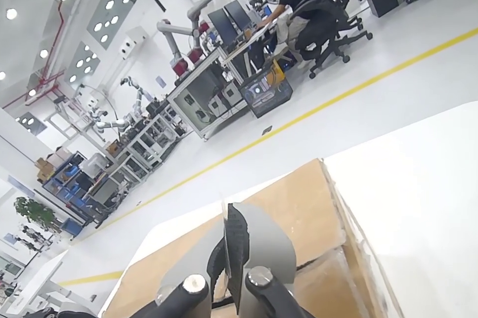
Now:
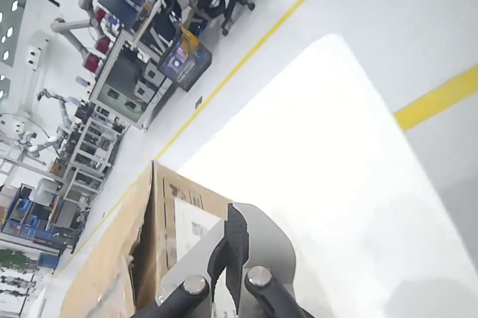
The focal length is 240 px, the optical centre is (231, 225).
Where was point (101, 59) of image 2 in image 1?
[189, 66]
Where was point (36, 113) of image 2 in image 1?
[111, 96]
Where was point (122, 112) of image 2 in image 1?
[191, 118]
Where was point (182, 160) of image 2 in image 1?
[233, 177]
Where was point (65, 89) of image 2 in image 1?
[144, 83]
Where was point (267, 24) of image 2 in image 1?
[356, 79]
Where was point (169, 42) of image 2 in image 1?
[257, 69]
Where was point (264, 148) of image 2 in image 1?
[396, 192]
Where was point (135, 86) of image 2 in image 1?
[211, 99]
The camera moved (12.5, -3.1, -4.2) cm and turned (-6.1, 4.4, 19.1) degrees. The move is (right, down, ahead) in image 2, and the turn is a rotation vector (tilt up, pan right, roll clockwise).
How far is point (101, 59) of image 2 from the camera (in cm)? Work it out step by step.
In image 1: (189, 66)
Lens distortion: too large to triangulate
Estimated depth ≈ 324.7 cm
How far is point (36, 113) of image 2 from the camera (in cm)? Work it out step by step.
In image 1: (111, 96)
Lens distortion: too large to triangulate
Estimated depth ≈ 517.5 cm
